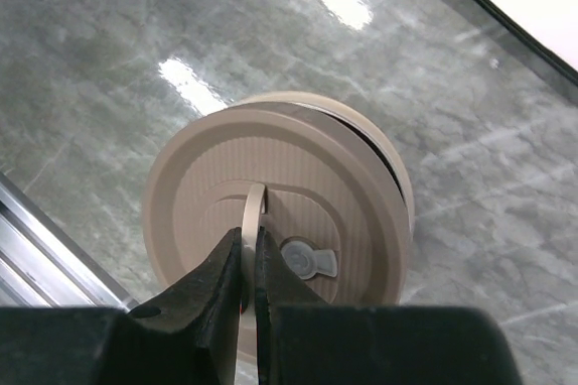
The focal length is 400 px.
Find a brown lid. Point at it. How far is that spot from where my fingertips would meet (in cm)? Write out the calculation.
Where the fingertips would meet: at (249, 238), depth ≈ 14.9 cm
Brown lid: at (332, 194), depth ≈ 15.7 cm
Forward = object depth − fingertip depth = 15.7 − 14.9 = 0.8 cm
Right of the fingertips ≈ 3.3 cm
Down from the fingertips ≈ -1.7 cm
Total distance = √(forward² + right² + down²) = √(0.8² + 3.3² + (-1.7)²) = 3.8 cm
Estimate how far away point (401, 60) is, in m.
0.20
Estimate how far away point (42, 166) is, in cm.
26.1
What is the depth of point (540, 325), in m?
0.22
